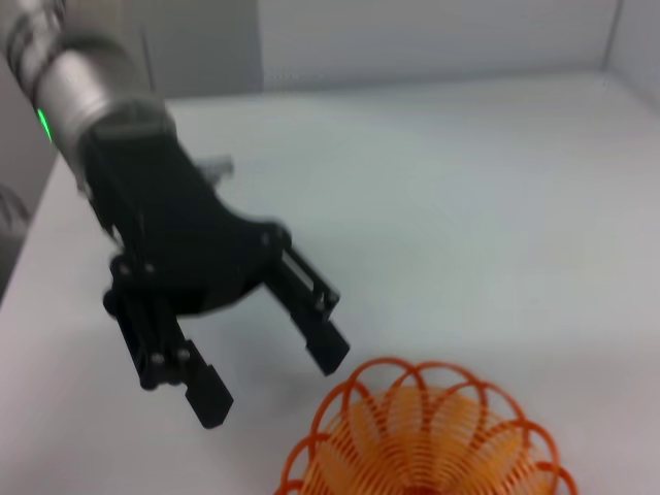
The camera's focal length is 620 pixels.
Q: Tell me the distance from the viewpoint to the basket seen at column 433, row 433. Tell me briefly.
A: About 317 mm from the camera.
Q: Depth of the point at column 322, row 252 from the viewer? Answer in a sentence.
A: I'd say 468 mm.
Q: Distance of the point at column 238, row 265 from the lens? Tell me briefly.
A: 262 mm from the camera.
Q: Distance of the basket seen at column 433, row 433 relative to the point at column 322, row 252? Tell me briefly.
A: Roughly 186 mm.
Q: Tell me how far into the scene the point at column 586, row 345 sits, measured from the camera. Tell me briefly.
A: 387 mm, roughly.
